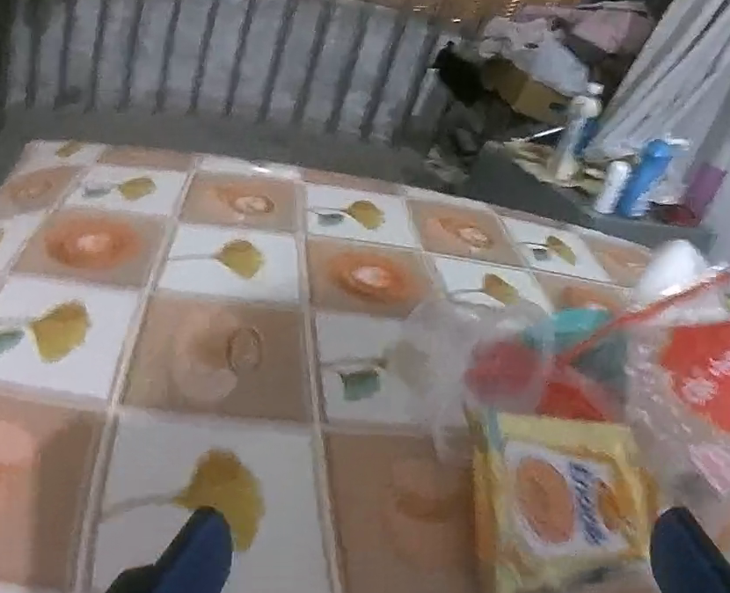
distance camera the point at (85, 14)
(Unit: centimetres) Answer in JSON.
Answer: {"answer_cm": 173.1}
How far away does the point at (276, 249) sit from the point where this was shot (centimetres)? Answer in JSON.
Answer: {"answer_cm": 37.7}
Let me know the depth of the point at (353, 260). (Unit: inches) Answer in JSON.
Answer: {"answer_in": 15.3}
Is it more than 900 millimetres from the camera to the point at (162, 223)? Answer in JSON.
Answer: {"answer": false}
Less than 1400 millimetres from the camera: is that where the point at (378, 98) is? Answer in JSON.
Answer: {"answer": false}
